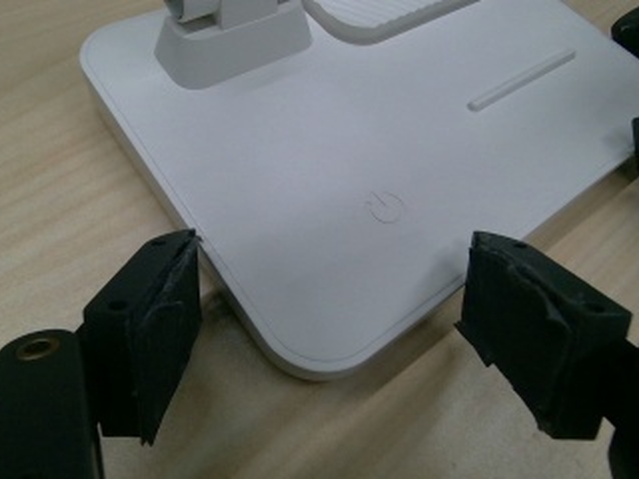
1. In this picture, how far from the camera is the spot at <414, 104>?
13.1 cm from the camera.
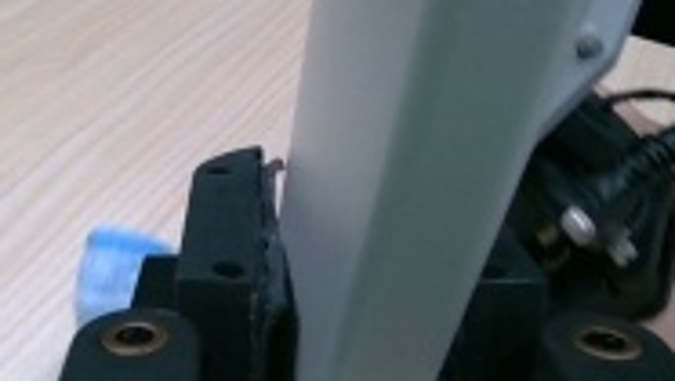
2. In this picture, how far from the camera is the spot at <636, 150>?
19.7 cm from the camera.
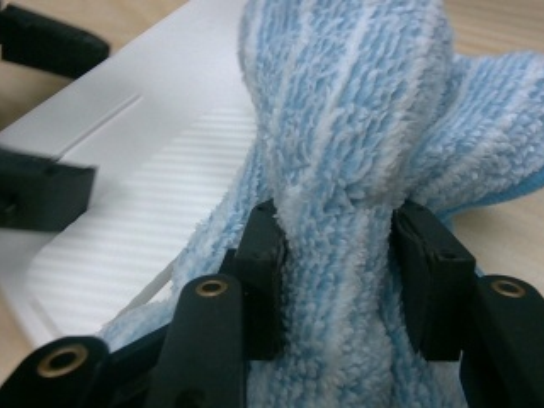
3. In this picture, how far from the camera is the spot at <541, 226>?
11.3 cm from the camera.
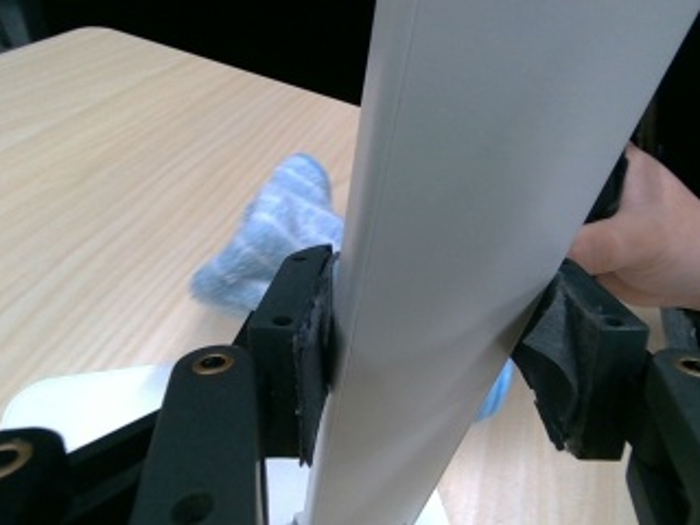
4. In this picture, how far from the camera is the spot at <92, 195>?
33.3 cm from the camera.
